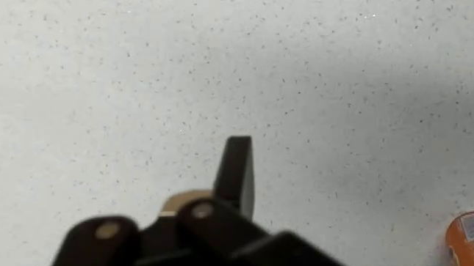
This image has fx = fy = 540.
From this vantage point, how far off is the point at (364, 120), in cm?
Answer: 47.1 centimetres
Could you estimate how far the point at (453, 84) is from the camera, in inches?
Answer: 17.4 inches
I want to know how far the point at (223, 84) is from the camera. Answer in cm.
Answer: 48.6 centimetres
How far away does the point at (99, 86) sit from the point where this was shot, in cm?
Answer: 51.2 centimetres
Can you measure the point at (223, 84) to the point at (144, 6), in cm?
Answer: 9.7 centimetres
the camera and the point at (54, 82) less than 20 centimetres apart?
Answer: no
